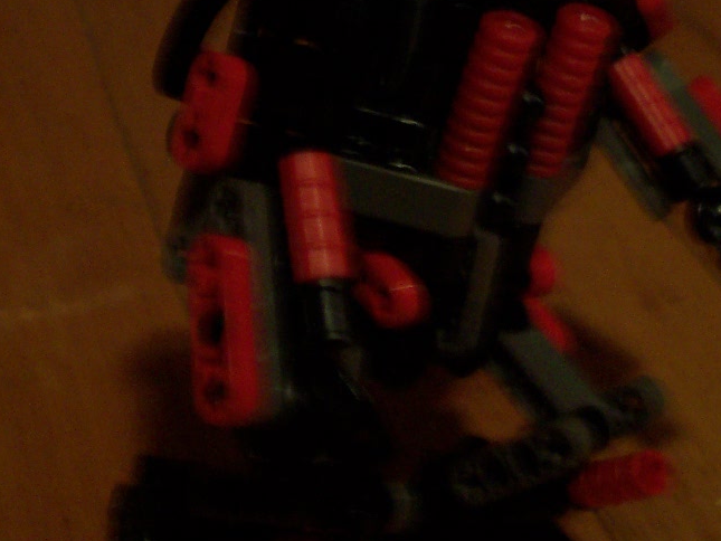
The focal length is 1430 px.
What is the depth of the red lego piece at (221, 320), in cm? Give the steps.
Endpoints: (216, 234), (228, 428)
Real span ~ 2.4 cm
Span in pixels = sqrt((228 - 216)**2 + (428 - 234)**2) = 194 px
Depth = focal length * real span / span in pixels = 1430 * 2.4 / 194 = 17.7 cm
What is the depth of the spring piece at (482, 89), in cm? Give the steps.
Endpoints: (518, 12), (454, 187)
Real span ~ 2.4 cm
Span in pixels = sqrt((518 - 454)**2 + (187 - 12)**2) = 186 px
Depth = focal length * real span / span in pixels = 1430 * 2.4 / 186 = 18.5 cm
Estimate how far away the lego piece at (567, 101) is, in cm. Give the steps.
Endpoints: (594, 6), (533, 176)
Real span ~ 2.5 cm
Span in pixels = sqrt((594 - 533)**2 + (176 - 6)**2) = 181 px
Depth = focal length * real span / span in pixels = 1430 * 2.5 / 181 = 19.8 cm
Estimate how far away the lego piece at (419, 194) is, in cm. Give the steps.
Endpoints: (345, 187), (476, 215)
Real span ~ 1.7 cm
Span in pixels = sqrt((476 - 345)**2 + (215 - 187)**2) = 134 px
Depth = focal length * real span / span in pixels = 1430 * 1.7 / 134 = 18.1 cm
